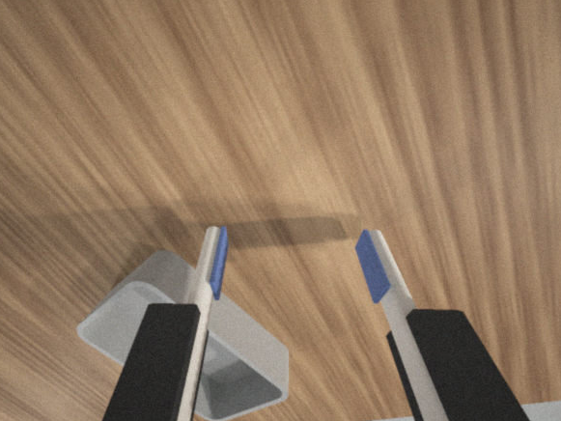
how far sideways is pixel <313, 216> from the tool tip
It's 12 millimeters to the right.
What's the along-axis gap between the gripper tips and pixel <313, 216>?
Something like 12 millimeters.
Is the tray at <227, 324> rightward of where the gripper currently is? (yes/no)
no
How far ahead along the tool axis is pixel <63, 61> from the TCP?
47 millimeters in the pointing direction.
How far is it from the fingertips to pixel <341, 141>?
It's 56 millimeters.
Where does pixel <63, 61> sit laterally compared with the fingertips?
I'd say 115 millimeters to the left.
